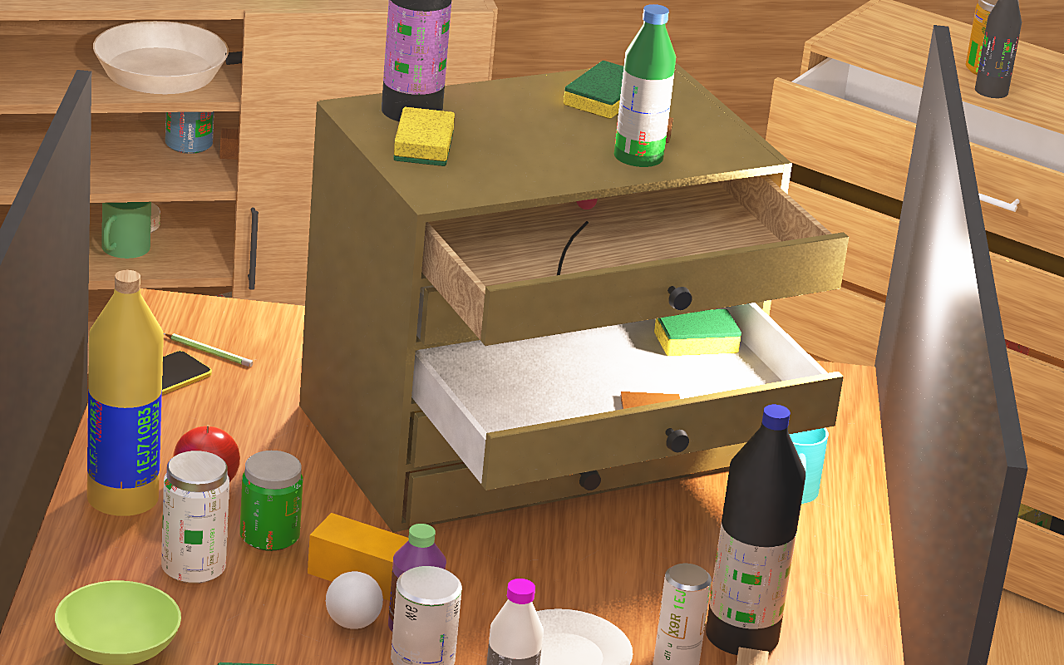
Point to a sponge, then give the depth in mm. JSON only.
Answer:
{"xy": [698, 333], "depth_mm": 3542}

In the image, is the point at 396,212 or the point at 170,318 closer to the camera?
the point at 396,212

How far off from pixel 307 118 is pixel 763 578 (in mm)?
1975

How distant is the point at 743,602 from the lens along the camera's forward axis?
10.784 feet

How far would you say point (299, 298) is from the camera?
518.8 centimetres

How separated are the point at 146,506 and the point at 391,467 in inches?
12.00

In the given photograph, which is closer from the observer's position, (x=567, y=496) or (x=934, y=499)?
(x=934, y=499)

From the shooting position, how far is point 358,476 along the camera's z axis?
140.20 inches

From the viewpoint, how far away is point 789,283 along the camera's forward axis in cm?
334.1

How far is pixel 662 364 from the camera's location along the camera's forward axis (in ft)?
11.576

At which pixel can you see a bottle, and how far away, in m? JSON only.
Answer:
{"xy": [756, 539], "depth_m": 3.242}

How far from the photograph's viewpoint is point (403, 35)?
342.0cm

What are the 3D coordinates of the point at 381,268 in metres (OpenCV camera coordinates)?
(-0.181, -0.076, 3.391)

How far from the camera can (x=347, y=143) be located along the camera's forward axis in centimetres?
343.2

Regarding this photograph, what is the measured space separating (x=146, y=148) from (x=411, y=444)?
1.894 m

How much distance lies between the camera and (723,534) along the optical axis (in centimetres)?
327.4

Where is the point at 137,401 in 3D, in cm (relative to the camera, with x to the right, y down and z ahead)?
(-47.2, 8.2, 338.5)

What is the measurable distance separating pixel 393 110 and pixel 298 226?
1.659 m

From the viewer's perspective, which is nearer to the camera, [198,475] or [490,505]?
[198,475]
